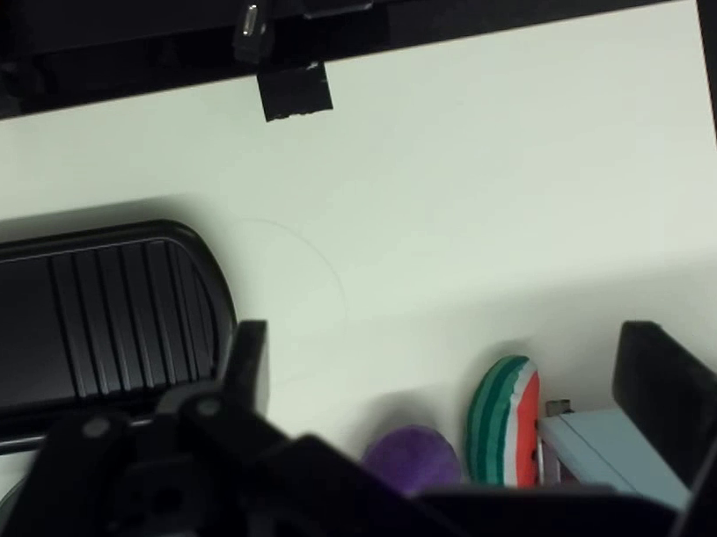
Distance from the purple toy at 413,459 to the watermelon slice at 501,420, in cm?
Answer:
Around 6.9 cm
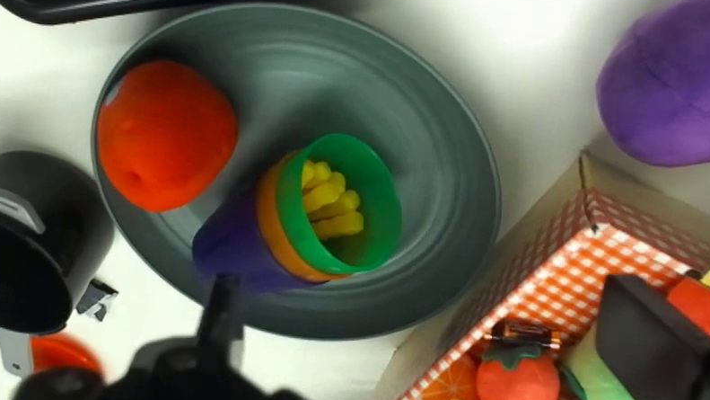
Distance from point 127,334 to point 424,369, in cm?
Answer:
Around 30.8 cm
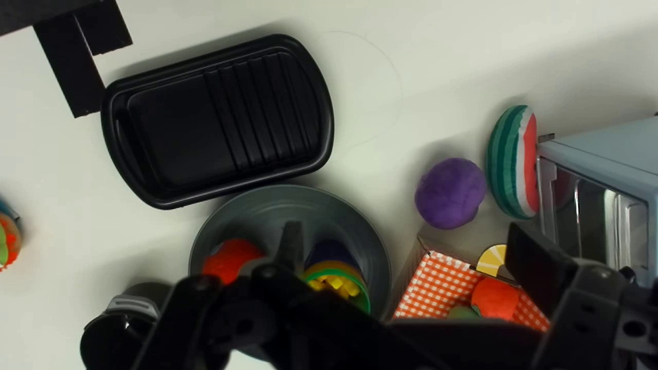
Distance from the watermelon slice at 512,162 to point 490,238, in cm?
Answer:
Around 12.1 cm
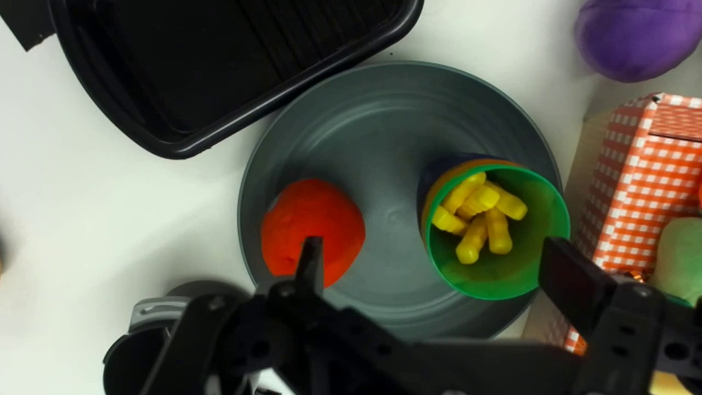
Distance from the nested cups at 524,235 to point 684,227, in cm?
Answer:
Around 15.0 cm
